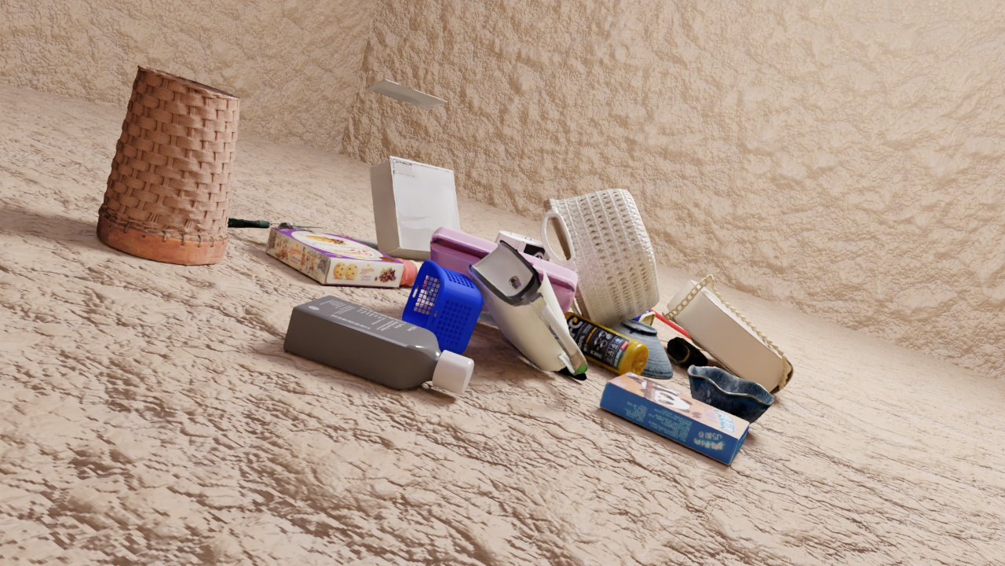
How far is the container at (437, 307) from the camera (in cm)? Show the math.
Edges: (468, 277), (439, 347)
Real size ~ 8.8 cm
Apparent size = sqrt((468 - 439)**2 + (347 - 277)**2) = 76 px
Focal length ~ 720 px
Depth = focal length * real size / apparent size = 720 * 8.8 / 76 = 83.4 cm
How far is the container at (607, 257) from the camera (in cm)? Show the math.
Edges: (577, 195), (627, 319)
Real size ~ 20.4 cm
Apparent size = sqrt((627 - 577)**2 + (319 - 195)**2) = 134 px
Depth = focal length * real size / apparent size = 720 * 20.4 / 134 = 109.6 cm
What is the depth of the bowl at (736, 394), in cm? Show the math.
Edges: (687, 369), (771, 405)
Real size ~ 11.4 cm
Apparent size = sqrt((771 - 687)**2 + (405 - 369)**2) = 91 px
Depth = focal length * real size / apparent size = 720 * 11.4 / 91 = 90.2 cm
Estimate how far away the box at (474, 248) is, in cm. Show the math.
Edges: (431, 239), (575, 293)
Real size ~ 20.8 cm
Apparent size = sqrt((575 - 431)**2 + (293 - 239)**2) = 154 px
Depth = focal length * real size / apparent size = 720 * 20.8 / 154 = 97.2 cm
